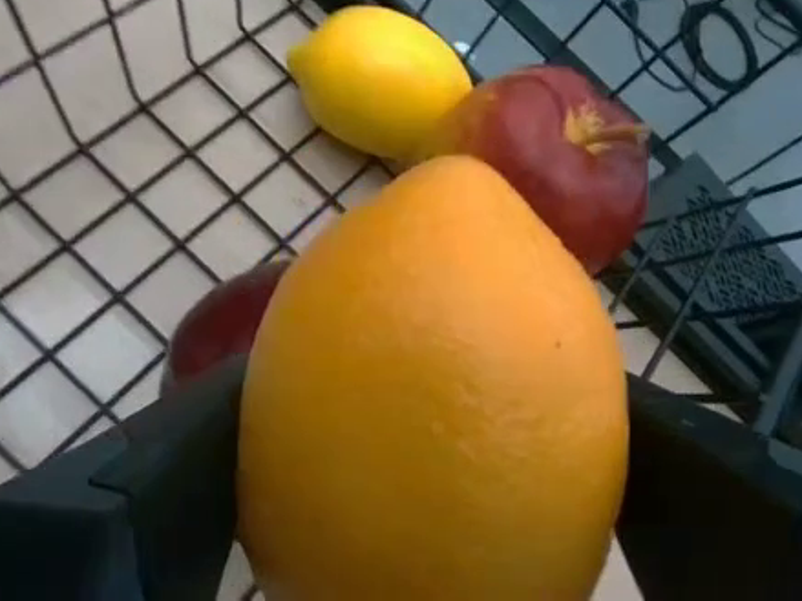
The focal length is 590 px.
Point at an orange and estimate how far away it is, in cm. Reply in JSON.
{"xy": [433, 442], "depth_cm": 6.7}
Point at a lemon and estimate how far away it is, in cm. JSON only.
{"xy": [377, 70], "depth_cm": 20.9}
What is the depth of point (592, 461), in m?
0.07
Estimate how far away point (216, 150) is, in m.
0.23
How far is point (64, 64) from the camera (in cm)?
22.4
